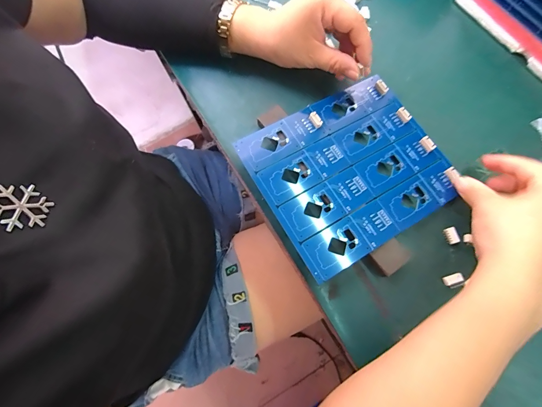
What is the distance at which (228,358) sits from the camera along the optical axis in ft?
1.313

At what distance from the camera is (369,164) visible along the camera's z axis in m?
0.307

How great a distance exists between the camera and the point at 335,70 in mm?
303

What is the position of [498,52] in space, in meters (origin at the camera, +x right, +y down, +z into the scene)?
(0.270, -0.180, 0.355)

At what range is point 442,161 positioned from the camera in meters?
0.315

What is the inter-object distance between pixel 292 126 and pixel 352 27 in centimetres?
10.4

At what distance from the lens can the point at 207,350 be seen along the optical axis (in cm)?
38.4

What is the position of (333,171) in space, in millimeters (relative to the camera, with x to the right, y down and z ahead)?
(63, -32, 301)

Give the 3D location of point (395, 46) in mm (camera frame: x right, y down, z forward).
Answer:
(163, -206, 390)

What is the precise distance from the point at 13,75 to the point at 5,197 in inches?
2.97

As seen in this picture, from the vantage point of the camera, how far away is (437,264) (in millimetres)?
292

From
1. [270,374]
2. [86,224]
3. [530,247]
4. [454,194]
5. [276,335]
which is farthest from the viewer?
[270,374]

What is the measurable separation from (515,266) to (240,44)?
31.7cm

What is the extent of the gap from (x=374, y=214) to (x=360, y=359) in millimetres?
130

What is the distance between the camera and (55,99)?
0.617 feet

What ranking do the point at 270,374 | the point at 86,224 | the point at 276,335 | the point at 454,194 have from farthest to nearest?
the point at 270,374 → the point at 276,335 → the point at 454,194 → the point at 86,224

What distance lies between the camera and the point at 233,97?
0.350 metres

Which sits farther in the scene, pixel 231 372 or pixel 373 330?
pixel 231 372

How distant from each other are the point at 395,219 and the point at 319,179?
0.082m

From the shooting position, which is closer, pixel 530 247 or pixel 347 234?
pixel 530 247

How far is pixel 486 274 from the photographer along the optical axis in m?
0.217

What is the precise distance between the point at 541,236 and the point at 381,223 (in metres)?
0.113
